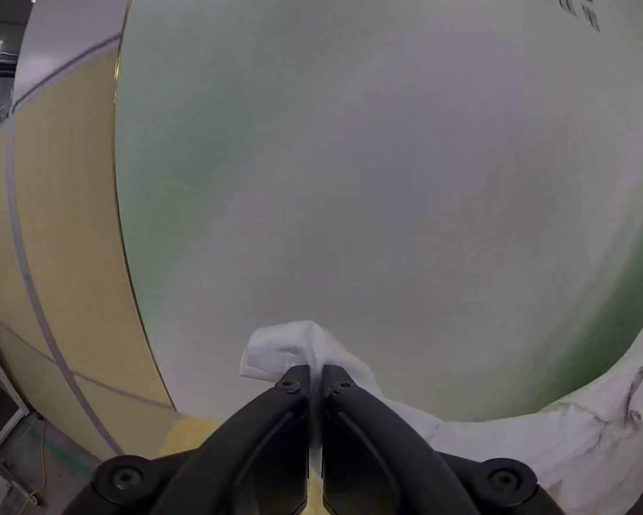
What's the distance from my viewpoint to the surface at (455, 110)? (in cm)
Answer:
23.8 cm
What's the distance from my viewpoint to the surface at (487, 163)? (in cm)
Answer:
25.5 cm
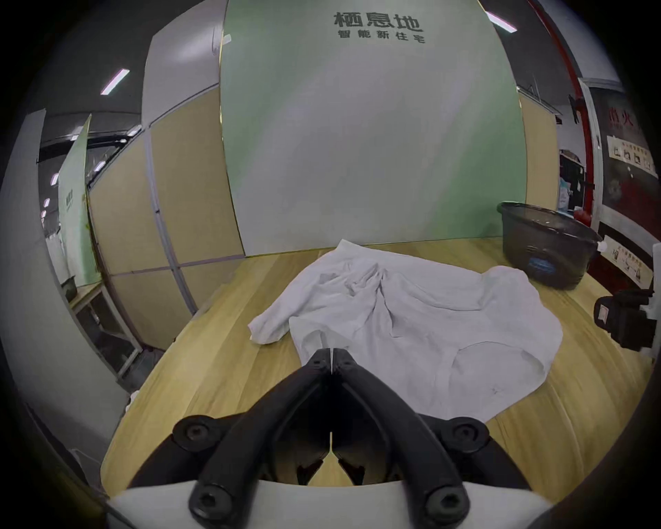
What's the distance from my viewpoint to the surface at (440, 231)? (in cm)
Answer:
60.8 cm
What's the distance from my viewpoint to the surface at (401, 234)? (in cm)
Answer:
62.2 cm
